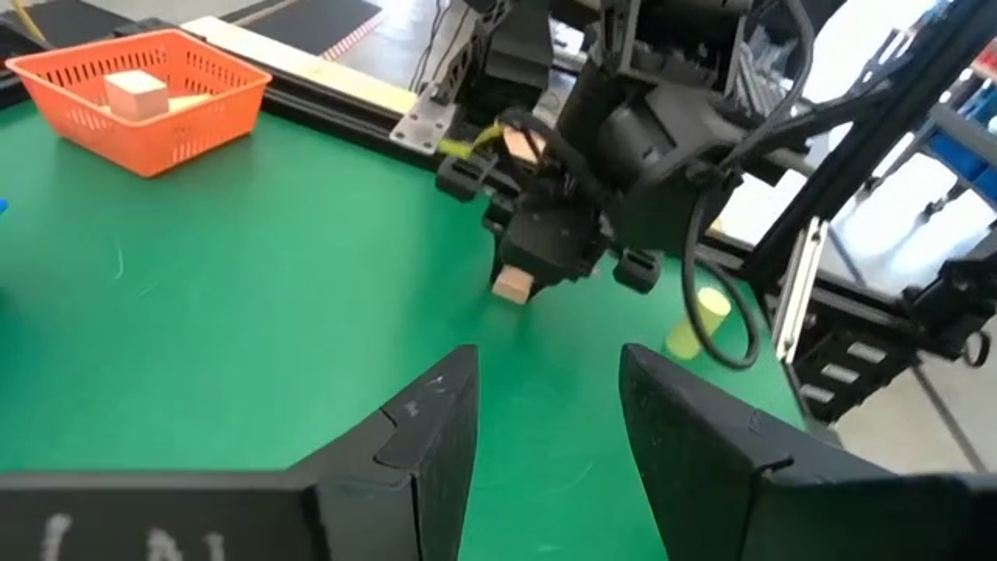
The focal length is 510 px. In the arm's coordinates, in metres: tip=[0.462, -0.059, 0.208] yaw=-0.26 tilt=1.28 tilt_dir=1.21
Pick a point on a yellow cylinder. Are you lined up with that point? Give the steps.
Yellow cylinder: pixel (712, 306)
Where the gripper would land if lowered straight down: below the image
Offset right in the image: about 0.215 m
Offset up in the image: about 0.246 m
Image right, in the arm's axes = (cos(yaw), sin(yaw)) = (cos(-0.26), sin(-0.26)) = (0.966, -0.257)
Image up, in the arm's axes = (-sin(yaw), cos(yaw)) = (0.257, 0.966)
Move = offset right * image right + offset up * image up = 0.215 * (0.966, -0.257) + 0.246 * (0.257, 0.966) = (0.271, 0.182) m
Goal = tip + move = (0.462, -0.059) + (0.271, 0.182) = (0.733, 0.123) m
Length of the move = sqrt(0.271^2 + 0.182^2) = 0.326 m
Lined up (within 0.02 m)? 0.326 >= 0.02, so no
